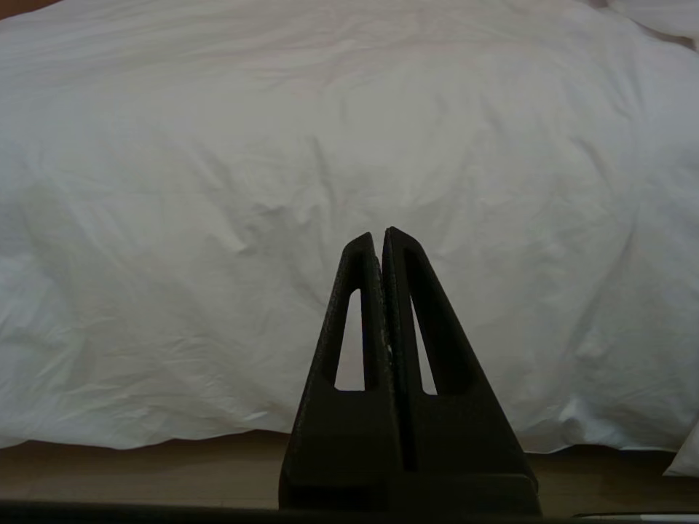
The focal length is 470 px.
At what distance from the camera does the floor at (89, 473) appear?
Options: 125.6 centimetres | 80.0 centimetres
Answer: 80.0 centimetres
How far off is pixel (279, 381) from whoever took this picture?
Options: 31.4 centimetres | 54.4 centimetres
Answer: 54.4 centimetres
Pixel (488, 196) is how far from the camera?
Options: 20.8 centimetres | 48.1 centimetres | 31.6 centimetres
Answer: 48.1 centimetres
